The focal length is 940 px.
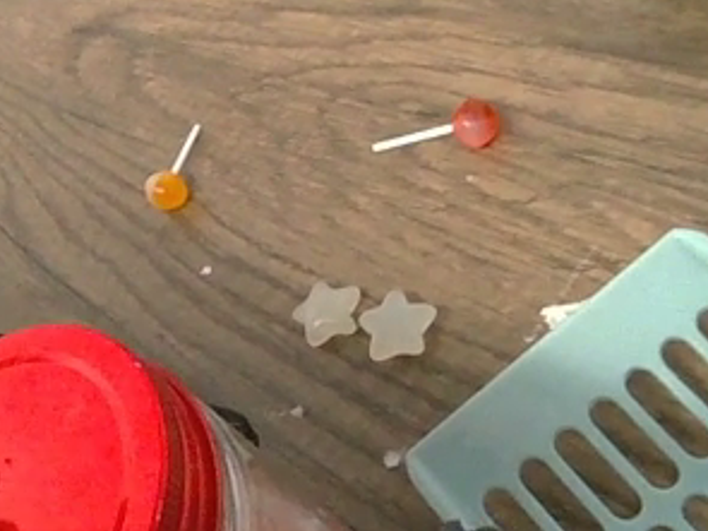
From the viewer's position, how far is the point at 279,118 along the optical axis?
0.34 metres

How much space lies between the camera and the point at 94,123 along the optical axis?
391 mm

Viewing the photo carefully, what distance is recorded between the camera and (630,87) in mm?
291

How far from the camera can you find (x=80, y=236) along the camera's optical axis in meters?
0.35

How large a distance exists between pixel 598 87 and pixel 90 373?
20.7 centimetres

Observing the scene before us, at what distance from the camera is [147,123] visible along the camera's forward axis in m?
0.38

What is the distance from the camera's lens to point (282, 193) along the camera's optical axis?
32.4 cm

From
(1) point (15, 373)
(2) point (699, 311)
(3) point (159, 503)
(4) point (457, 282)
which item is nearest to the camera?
(3) point (159, 503)

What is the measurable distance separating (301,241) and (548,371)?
0.11m

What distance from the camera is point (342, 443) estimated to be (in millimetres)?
263

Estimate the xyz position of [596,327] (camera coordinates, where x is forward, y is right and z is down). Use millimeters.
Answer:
(231, 55, 14)

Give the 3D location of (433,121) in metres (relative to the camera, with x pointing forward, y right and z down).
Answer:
(0.315, 0.025, -0.047)

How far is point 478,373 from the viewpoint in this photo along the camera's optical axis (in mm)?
259

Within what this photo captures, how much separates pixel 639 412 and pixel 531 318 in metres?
0.04

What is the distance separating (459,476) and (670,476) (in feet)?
0.15

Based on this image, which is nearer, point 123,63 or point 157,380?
point 157,380

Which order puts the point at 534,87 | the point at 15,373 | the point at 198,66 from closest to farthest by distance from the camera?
the point at 15,373
the point at 534,87
the point at 198,66

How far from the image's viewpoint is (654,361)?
0.23 metres

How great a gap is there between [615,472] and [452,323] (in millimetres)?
61

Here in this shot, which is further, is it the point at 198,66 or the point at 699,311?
the point at 198,66

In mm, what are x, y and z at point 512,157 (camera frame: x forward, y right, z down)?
(294, 47, -33)

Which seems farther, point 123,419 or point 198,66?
point 198,66

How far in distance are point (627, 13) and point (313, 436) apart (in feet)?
0.54
